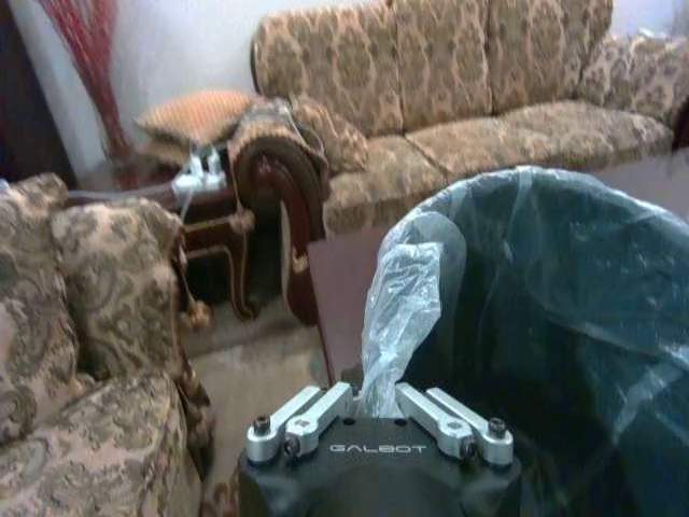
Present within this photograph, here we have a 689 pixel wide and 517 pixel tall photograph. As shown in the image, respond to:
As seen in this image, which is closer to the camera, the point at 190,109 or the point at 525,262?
the point at 525,262

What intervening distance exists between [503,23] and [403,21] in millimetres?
569

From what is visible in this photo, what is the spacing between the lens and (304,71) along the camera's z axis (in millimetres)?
1769

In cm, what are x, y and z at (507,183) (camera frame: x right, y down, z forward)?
(10.9, -3.9, 24.0)

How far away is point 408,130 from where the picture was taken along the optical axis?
1.93 m

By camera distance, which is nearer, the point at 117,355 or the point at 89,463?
the point at 89,463

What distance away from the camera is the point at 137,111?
195.3 centimetres

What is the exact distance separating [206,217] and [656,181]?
1545 mm

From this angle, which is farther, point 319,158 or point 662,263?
point 319,158

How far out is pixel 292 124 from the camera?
1406mm

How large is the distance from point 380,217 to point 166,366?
86.8cm

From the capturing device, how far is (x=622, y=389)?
0.23 meters

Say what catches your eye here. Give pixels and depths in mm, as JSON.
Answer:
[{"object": "whitish plastic liner", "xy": [395, 312], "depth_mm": 188}]

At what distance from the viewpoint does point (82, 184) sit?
1670mm

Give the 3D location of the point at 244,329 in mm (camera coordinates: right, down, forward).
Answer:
(-479, 237, 1607)

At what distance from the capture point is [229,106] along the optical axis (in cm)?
168.8

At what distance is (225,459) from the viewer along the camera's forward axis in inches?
45.60

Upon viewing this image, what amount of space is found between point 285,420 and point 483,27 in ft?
7.18
